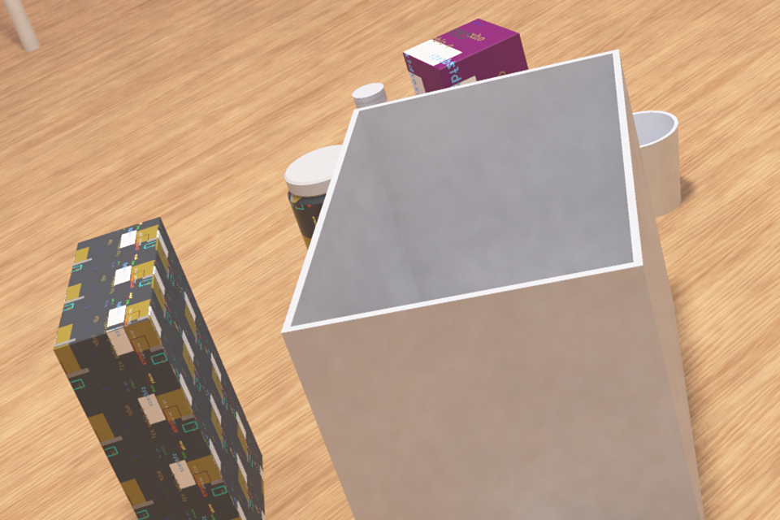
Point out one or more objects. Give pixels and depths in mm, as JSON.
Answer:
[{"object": "box", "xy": [156, 382], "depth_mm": 790}]

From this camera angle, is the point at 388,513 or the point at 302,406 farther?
the point at 302,406

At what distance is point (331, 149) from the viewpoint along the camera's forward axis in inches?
44.96

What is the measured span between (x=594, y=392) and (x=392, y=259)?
11.74 inches

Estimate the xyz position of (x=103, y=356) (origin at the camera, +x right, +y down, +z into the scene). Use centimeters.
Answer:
(-17.4, 5.8, 77.8)

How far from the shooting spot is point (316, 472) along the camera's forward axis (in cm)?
96.2

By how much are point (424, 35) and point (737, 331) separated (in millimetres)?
877

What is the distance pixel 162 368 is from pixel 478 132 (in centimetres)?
31.3

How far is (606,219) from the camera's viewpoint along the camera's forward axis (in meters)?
0.983

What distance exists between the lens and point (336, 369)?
717 mm

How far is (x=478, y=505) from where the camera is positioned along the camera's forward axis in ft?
2.482

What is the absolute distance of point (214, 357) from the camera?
3.063 feet

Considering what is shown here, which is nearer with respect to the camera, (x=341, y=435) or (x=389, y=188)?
(x=341, y=435)

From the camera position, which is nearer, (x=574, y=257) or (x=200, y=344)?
(x=200, y=344)

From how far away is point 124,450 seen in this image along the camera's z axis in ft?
2.659

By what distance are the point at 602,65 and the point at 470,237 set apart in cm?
17.4

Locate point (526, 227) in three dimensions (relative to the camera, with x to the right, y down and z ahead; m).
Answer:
(0.106, -0.025, 0.994)

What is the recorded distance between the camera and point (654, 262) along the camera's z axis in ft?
2.657
